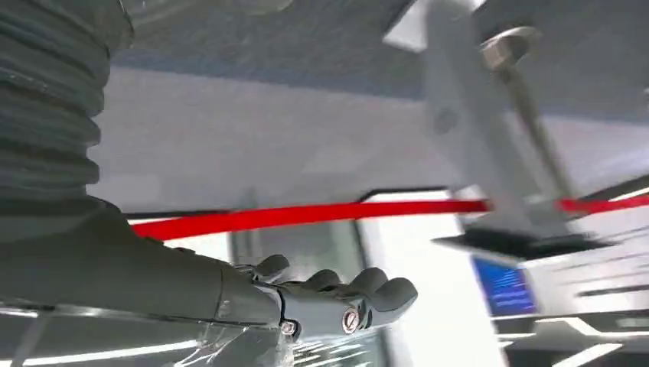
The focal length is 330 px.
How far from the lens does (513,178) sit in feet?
3.22

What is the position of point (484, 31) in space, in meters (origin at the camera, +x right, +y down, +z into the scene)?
(0.720, -0.695, 1.479)

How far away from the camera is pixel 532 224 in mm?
896

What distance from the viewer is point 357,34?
137.3 cm

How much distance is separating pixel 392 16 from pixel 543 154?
34.62 inches

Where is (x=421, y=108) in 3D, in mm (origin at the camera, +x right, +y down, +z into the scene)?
(586, -468, 2010)

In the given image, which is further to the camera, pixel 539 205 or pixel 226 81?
pixel 226 81

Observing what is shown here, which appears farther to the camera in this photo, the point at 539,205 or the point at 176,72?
the point at 176,72

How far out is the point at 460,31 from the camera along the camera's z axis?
119.9 centimetres

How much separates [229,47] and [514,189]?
1.14m

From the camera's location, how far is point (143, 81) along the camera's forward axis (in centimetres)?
137.3

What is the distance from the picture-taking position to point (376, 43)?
4.732ft

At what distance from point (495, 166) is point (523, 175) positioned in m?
0.10

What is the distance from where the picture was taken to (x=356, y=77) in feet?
5.33

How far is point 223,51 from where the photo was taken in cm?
131.7

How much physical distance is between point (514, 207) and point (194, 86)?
4.368 feet

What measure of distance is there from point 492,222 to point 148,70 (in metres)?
1.39

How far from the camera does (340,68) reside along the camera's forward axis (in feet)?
5.06

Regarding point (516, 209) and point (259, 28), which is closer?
point (516, 209)

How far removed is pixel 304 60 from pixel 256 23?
281 millimetres

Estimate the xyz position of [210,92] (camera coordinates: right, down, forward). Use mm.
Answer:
(-525, -429, 1521)
